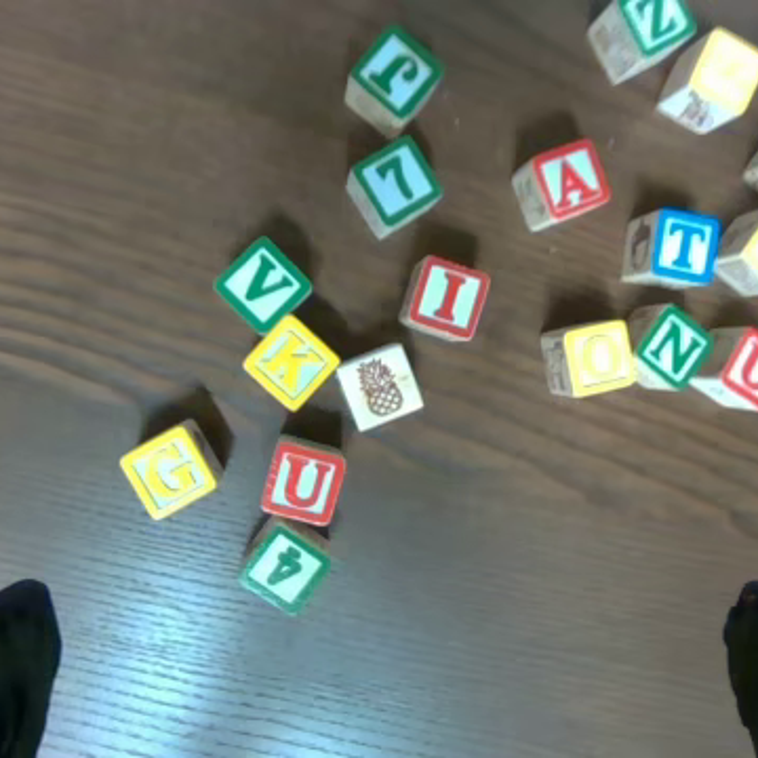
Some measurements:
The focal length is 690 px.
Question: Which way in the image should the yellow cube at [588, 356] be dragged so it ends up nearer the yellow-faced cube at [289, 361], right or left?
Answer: left

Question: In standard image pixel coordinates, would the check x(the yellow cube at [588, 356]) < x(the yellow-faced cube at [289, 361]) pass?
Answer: no

